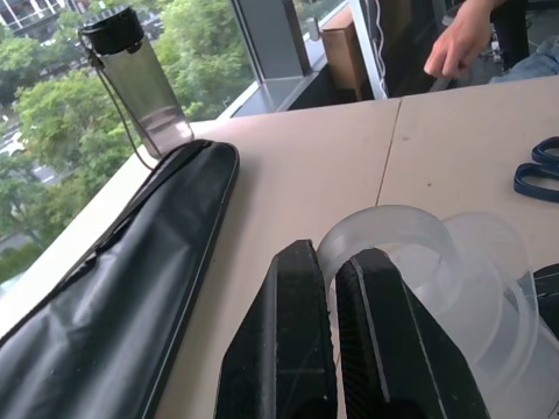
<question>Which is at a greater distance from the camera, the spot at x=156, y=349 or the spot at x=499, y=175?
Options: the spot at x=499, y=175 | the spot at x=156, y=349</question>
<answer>the spot at x=499, y=175</answer>
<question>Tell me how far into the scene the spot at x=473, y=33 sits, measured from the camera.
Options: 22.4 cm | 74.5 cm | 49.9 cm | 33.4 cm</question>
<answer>74.5 cm</answer>
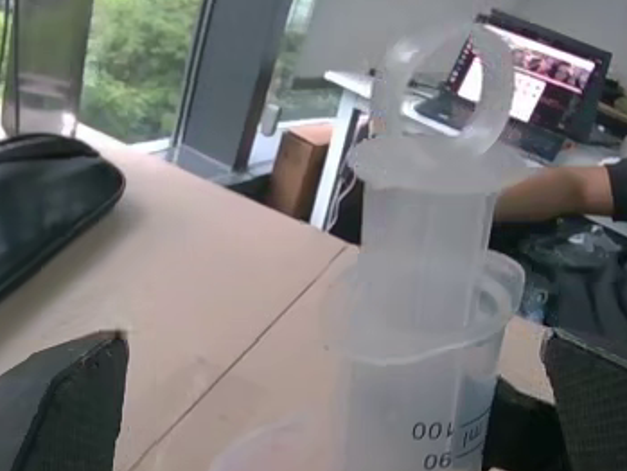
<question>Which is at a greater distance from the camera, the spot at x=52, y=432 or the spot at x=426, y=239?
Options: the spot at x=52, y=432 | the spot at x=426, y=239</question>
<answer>the spot at x=426, y=239</answer>
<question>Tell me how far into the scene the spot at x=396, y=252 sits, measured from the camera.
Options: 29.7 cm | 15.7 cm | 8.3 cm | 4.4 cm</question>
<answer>15.7 cm</answer>
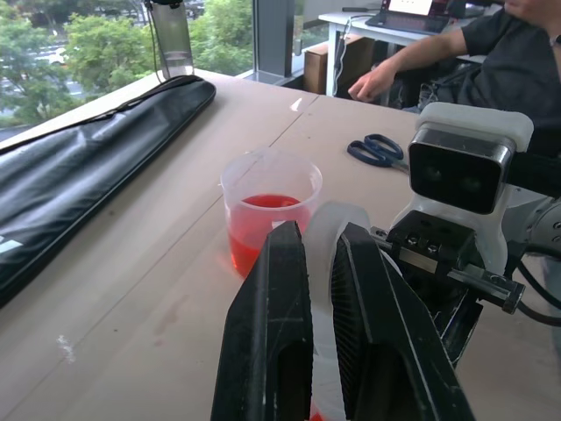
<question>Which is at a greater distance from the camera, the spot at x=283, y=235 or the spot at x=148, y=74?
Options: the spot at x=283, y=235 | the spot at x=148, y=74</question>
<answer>the spot at x=148, y=74</answer>
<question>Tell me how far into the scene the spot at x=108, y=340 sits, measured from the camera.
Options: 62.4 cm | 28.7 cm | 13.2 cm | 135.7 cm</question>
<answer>28.7 cm</answer>
